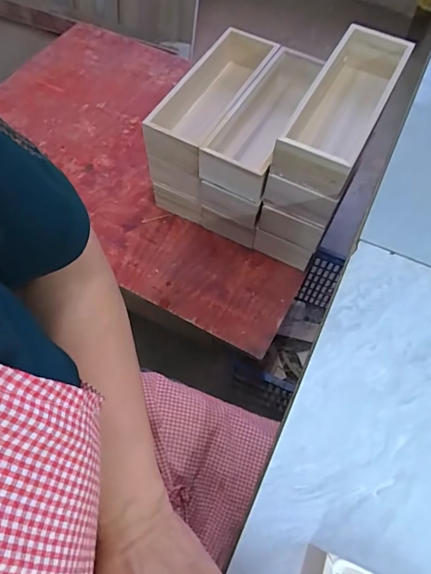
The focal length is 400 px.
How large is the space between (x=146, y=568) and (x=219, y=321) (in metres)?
0.414

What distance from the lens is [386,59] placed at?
62.9 centimetres

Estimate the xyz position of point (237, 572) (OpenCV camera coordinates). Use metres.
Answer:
(0.017, 0.220, 0.307)

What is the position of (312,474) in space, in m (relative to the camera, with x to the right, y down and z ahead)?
(0.083, 0.160, 0.339)

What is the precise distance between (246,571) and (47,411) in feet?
0.808

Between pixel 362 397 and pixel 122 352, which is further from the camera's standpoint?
pixel 362 397

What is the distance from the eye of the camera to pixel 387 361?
1.263 feet

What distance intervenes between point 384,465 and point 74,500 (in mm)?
277

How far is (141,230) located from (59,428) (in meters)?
0.601

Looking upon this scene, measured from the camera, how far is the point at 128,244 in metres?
0.719

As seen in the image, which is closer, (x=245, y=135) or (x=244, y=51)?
(x=245, y=135)

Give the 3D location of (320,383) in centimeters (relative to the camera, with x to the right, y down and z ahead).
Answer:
(9.9, 9.1, 37.5)

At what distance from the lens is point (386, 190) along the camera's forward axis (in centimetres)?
47.6

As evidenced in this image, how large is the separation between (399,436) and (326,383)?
2.97 inches

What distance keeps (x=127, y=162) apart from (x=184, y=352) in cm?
53.6

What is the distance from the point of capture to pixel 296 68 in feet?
2.310

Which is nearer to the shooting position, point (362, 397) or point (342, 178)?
point (362, 397)

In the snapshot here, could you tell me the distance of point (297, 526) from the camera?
321 mm

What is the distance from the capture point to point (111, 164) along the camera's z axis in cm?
80.6

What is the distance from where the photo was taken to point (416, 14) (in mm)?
1837

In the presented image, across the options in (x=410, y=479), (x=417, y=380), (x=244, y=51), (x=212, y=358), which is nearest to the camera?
(x=410, y=479)

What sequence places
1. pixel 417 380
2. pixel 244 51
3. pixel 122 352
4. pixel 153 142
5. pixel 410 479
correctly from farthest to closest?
pixel 244 51 > pixel 153 142 > pixel 417 380 > pixel 410 479 > pixel 122 352

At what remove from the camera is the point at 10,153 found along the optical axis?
20.1 cm
